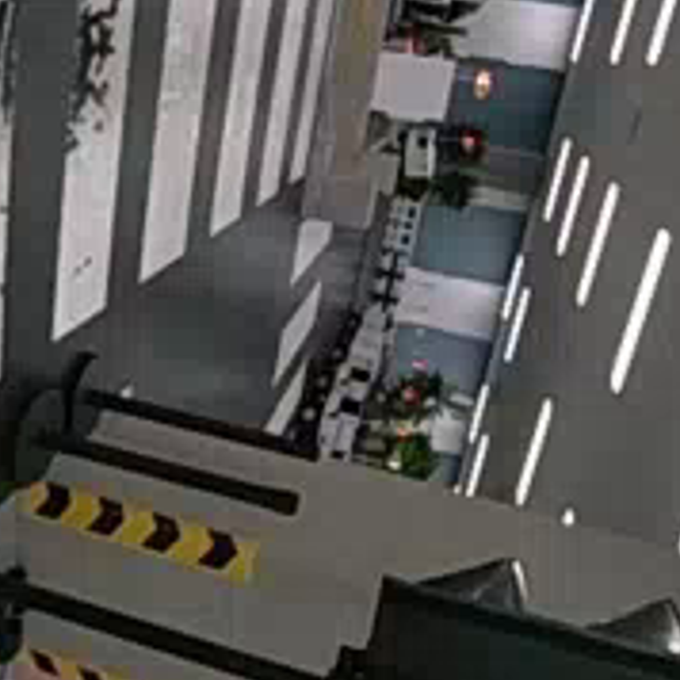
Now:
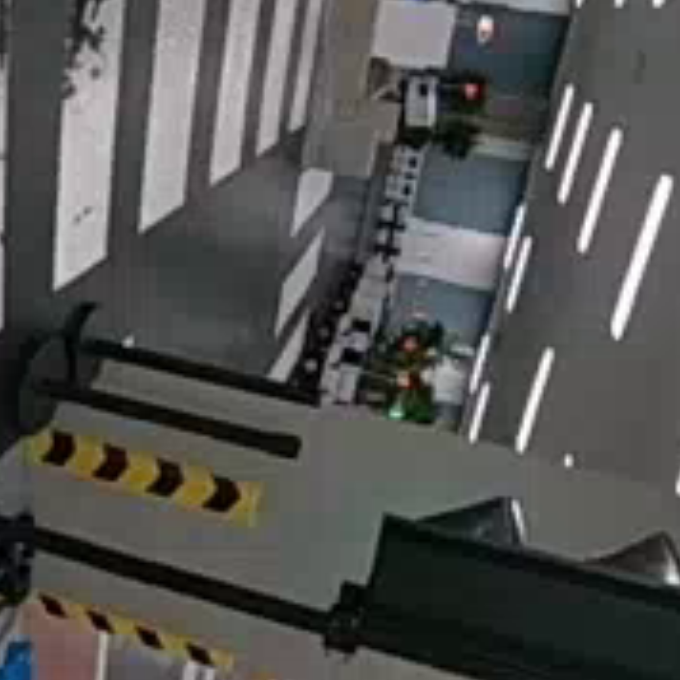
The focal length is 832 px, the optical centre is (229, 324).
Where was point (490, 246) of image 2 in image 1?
[488, 296]
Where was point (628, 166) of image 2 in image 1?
[625, 220]
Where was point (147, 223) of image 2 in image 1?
[147, 273]
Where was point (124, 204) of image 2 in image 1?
[125, 254]
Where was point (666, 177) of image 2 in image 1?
[663, 232]
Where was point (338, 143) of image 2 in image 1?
[337, 194]
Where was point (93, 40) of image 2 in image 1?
[97, 94]
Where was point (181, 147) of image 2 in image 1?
[182, 198]
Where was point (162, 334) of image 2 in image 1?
[160, 384]
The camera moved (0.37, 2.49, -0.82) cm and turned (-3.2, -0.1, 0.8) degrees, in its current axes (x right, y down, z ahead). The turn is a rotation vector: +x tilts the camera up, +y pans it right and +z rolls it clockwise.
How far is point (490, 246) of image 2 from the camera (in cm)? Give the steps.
Match in image 1: (488, 296)
Lens distortion: small
Without the rotation = (488, 296) rotated by (3.2, 0.1, -0.8) degrees = (490, 246)
Disparity in x = 490 - 490 = 0 px, too small to triangulate
Depth by eye: about 1466.7 cm
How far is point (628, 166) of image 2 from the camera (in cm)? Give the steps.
Match in image 1: (625, 220)
Lens distortion: small
Without the rotation = (625, 220) rotated by (3.2, 0.1, -0.8) degrees = (628, 167)
Disparity in y = 167 - 166 = 1 px, too small to triangulate
Depth by eye: about 725.9 cm
